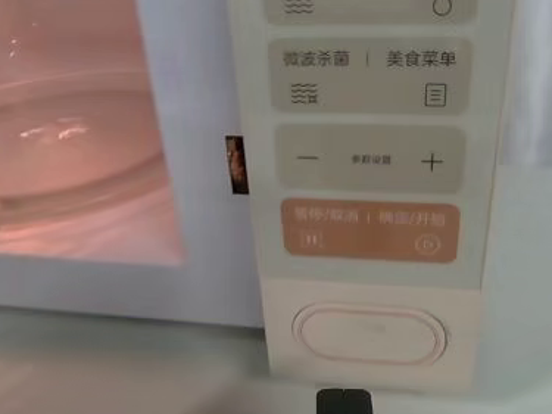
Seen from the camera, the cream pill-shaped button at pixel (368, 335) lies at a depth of 21.6 centimeters.
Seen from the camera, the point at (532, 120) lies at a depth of 47.5 centimeters.
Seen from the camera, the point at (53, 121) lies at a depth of 40.5 centimeters.
